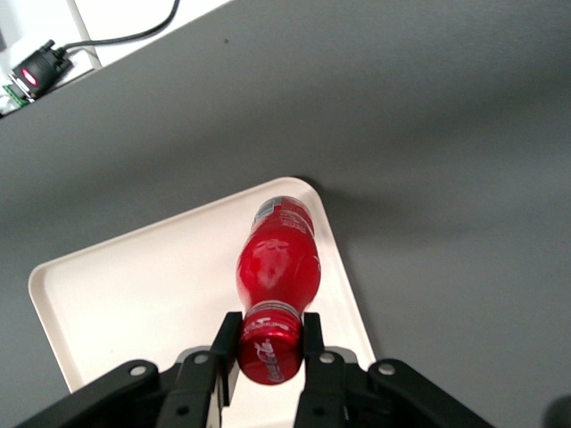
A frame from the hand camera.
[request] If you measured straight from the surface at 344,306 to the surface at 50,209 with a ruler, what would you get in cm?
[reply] My estimate is 36 cm.
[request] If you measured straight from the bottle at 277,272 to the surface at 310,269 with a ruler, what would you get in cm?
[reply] My estimate is 2 cm.
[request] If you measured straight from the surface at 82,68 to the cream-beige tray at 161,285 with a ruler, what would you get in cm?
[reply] My estimate is 27 cm.
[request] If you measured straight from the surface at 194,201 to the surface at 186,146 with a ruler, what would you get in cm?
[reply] My estimate is 6 cm.
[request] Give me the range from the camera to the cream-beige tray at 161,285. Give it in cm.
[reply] That's 39 cm.
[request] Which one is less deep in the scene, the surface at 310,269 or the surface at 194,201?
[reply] Pretty sure it's the surface at 310,269.
